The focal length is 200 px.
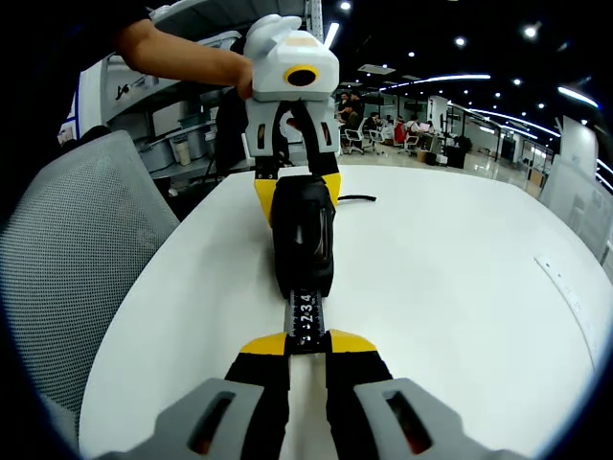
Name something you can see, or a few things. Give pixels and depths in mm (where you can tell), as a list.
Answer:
- case (302,226): 138 mm
- grey mesh chair (72,287)

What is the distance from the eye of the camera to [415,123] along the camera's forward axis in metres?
3.842

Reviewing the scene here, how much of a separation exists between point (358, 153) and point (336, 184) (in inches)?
171.73

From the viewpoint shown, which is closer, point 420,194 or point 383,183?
point 420,194

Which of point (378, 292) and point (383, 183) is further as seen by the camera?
point (383, 183)

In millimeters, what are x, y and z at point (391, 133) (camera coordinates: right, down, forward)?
(1985, -2544, 4268)

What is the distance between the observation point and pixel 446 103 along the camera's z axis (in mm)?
3758

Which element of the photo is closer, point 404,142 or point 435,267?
point 435,267

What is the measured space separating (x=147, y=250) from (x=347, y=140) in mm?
4462

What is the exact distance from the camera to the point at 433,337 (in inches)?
4.77

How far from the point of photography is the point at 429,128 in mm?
3783

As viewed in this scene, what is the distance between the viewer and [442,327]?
0.416 feet

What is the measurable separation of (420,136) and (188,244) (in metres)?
5.122

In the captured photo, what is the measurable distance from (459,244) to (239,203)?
349mm

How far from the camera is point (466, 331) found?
118mm

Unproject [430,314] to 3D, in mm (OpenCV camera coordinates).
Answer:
(100, 65, 139)

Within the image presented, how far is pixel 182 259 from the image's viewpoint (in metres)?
0.210

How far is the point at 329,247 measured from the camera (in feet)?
0.483
